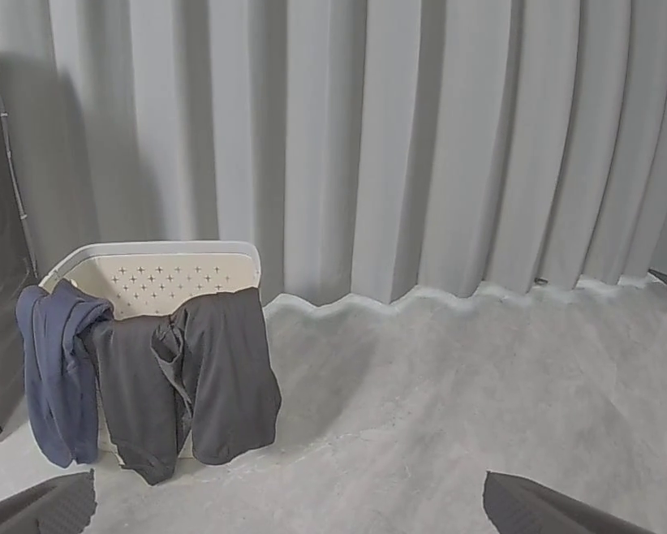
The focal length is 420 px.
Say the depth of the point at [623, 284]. 152.2 centimeters
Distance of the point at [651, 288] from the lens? 150.4 centimeters
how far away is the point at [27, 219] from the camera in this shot 94.5 centimeters
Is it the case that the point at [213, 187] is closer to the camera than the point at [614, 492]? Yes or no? no
